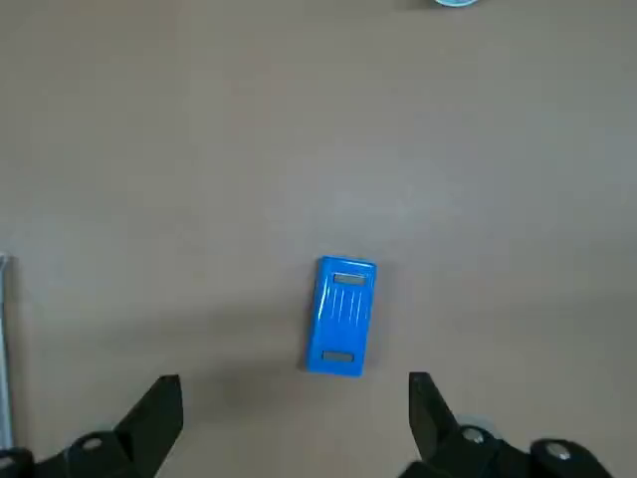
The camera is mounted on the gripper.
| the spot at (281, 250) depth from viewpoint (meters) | 0.389 |
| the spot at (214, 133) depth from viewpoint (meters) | 0.390 |
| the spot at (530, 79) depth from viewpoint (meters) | 0.403 |
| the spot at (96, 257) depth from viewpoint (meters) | 0.383 |
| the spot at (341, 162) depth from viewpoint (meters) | 0.394 |
